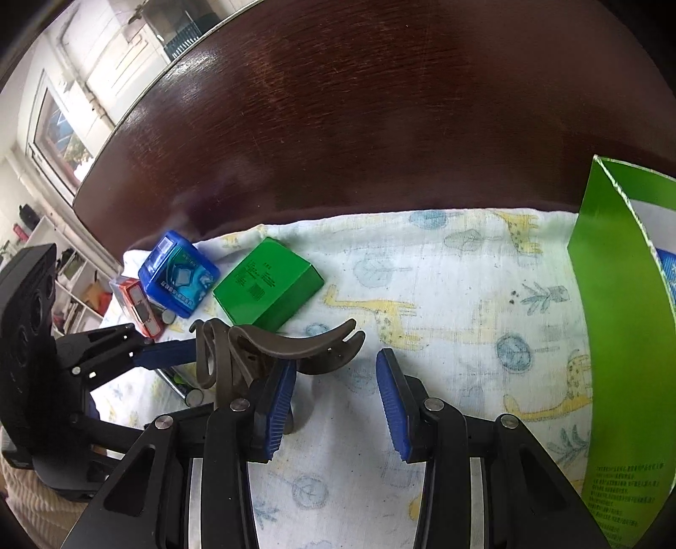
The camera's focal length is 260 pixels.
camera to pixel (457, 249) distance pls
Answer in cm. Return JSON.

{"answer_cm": 13.9}

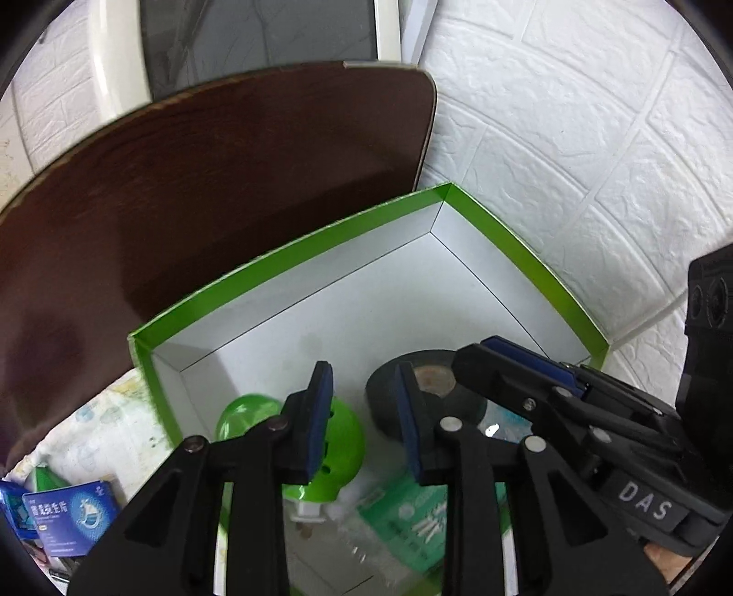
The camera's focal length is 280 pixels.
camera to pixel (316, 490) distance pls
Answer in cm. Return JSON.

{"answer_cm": 12.0}

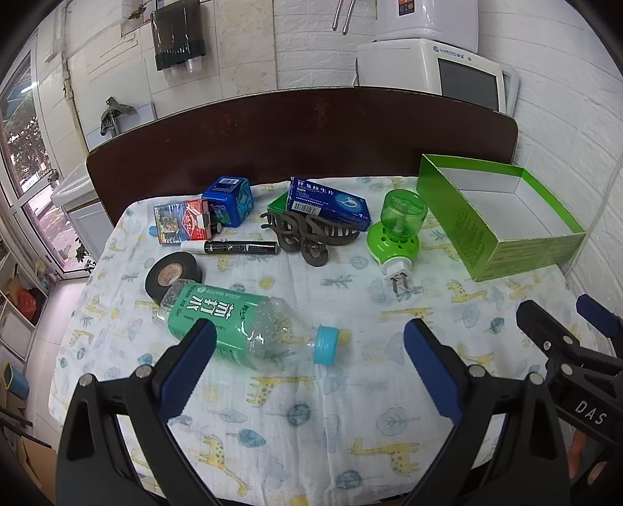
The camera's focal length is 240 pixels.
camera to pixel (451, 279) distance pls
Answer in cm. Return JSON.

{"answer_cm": 24.0}

